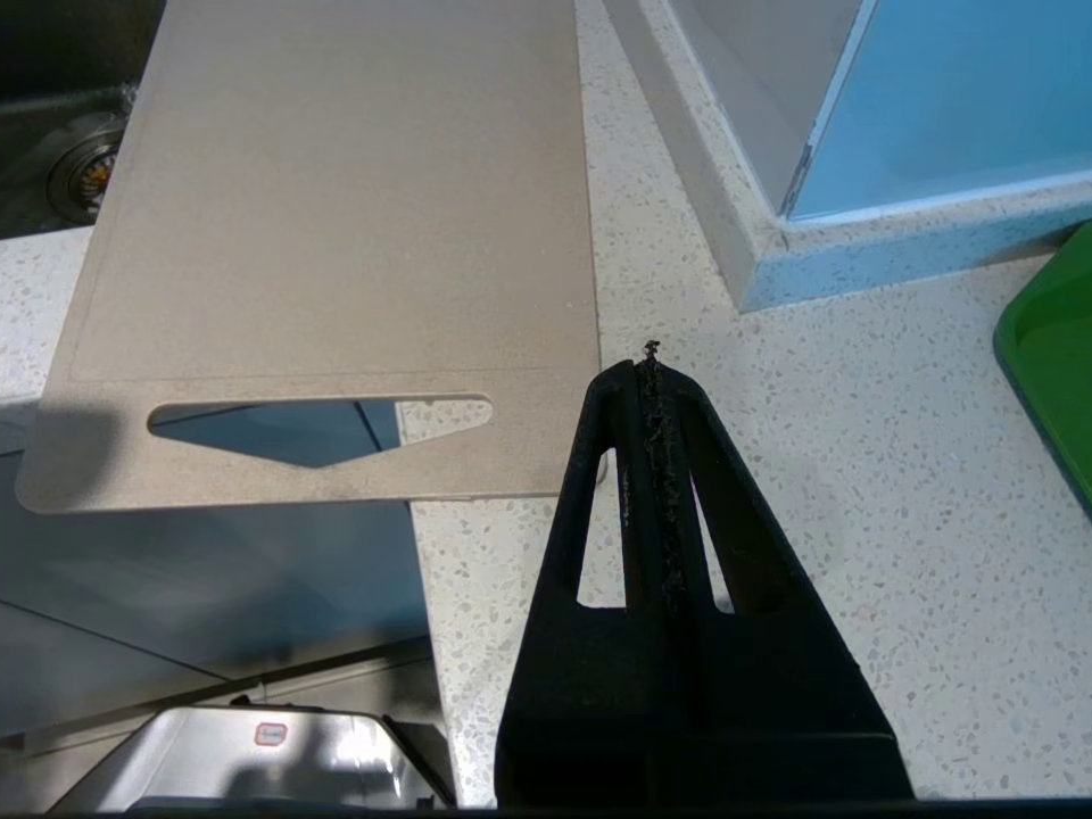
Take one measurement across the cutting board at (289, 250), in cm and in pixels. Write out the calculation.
Real span ≈ 25.1 cm
Opposite edges: (86, 258), (591, 240)
Span in pixels = √((591 - 86)² + (258 - 240)²) = 505 px
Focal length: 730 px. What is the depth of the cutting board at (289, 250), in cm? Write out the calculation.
Distance = focal length × real span / span in pixels = 730 × 25.1 / 505 = 36.3 cm
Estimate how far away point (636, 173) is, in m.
0.397
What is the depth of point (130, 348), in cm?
33.6
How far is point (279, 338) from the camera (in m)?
0.342
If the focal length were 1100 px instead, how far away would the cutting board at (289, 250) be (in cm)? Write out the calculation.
Distance = focal length × real span / span in pixels = 1100 × 25.1 / 505 = 54.7 cm
